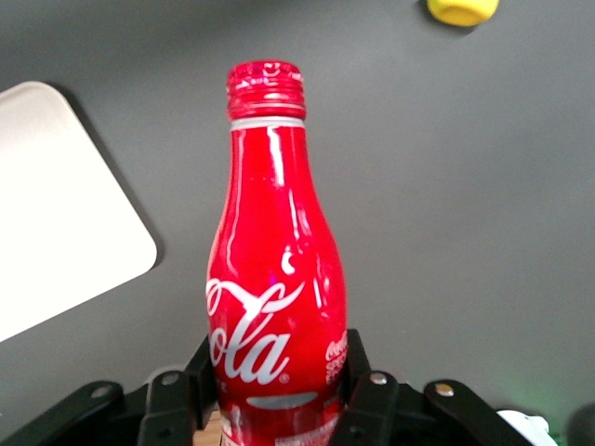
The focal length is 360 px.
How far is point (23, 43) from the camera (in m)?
0.414
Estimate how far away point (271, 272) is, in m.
0.109
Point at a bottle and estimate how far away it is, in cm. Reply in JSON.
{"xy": [275, 282], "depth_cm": 10.9}
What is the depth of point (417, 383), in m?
0.604
